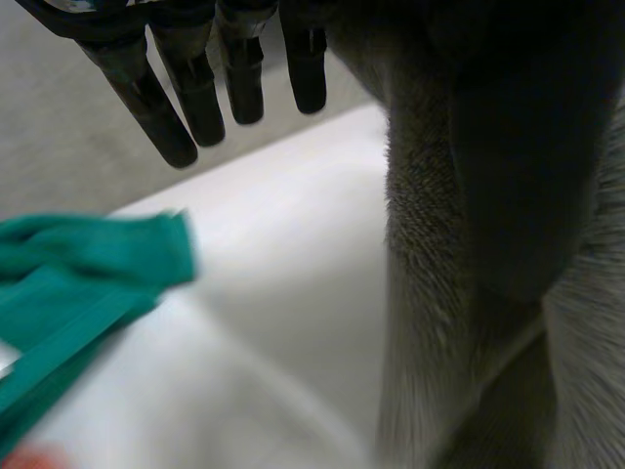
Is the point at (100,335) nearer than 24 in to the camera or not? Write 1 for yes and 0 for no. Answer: 1
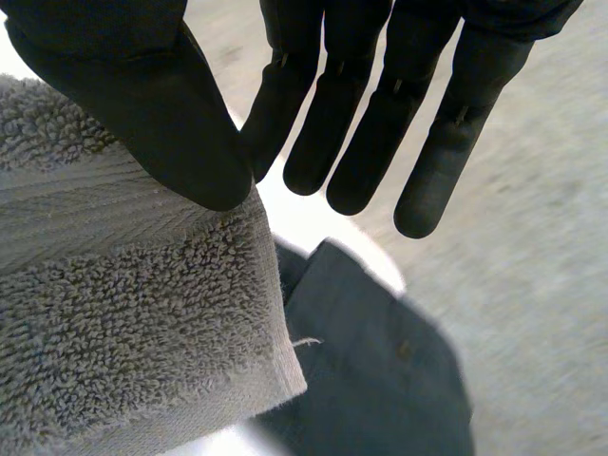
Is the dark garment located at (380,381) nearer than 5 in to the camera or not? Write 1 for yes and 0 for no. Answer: 0
